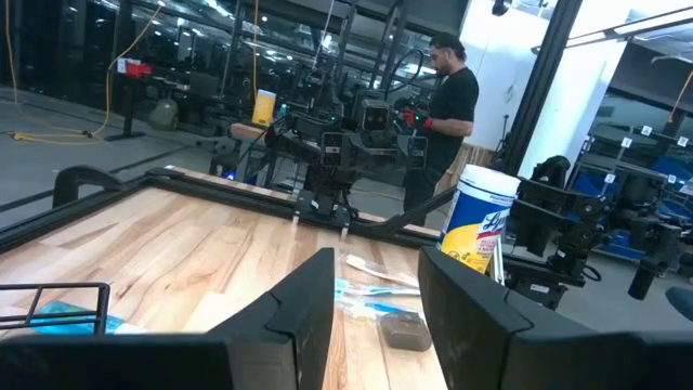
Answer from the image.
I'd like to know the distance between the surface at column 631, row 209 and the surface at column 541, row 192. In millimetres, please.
Roughly 185 mm.
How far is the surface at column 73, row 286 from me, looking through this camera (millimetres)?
Roughly 353 mm from the viewpoint.
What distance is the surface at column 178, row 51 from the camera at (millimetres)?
Close to 4446 mm.
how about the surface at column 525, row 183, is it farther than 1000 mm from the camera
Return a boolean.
False
